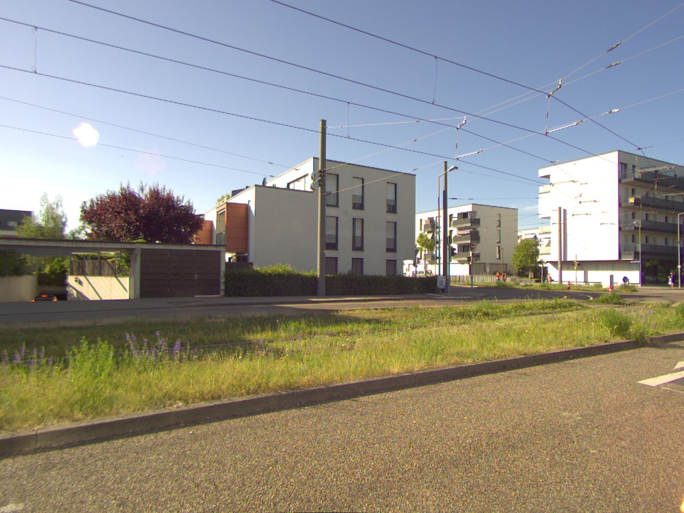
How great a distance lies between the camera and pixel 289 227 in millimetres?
28045

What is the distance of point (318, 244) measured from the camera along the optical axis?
80.4ft

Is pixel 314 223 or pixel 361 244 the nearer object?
pixel 314 223

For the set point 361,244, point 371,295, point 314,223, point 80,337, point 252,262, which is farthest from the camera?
point 361,244

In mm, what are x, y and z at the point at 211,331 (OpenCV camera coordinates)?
(-2939, 1624, 9352)

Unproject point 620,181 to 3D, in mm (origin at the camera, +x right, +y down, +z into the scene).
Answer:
(35291, -9179, 54699)

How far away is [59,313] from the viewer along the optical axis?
12596 millimetres

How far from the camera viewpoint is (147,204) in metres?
25.8

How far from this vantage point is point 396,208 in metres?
33.3

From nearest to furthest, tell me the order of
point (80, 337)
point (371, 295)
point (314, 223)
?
1. point (80, 337)
2. point (371, 295)
3. point (314, 223)

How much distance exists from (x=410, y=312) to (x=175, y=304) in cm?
1010

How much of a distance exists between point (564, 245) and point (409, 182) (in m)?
36.1

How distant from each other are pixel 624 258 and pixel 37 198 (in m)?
72.8

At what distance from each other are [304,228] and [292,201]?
196 centimetres

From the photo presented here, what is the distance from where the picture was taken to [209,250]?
70.6 feet

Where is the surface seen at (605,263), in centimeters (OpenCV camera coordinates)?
(3465, 85, 5644)

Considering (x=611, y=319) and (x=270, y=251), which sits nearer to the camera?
(x=611, y=319)

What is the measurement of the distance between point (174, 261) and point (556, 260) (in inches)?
2150

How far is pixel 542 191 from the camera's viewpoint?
2461 inches

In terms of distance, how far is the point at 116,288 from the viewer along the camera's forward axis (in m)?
25.4

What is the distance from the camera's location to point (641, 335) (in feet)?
27.3

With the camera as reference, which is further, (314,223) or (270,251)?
(314,223)

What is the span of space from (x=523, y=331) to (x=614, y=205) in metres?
55.3
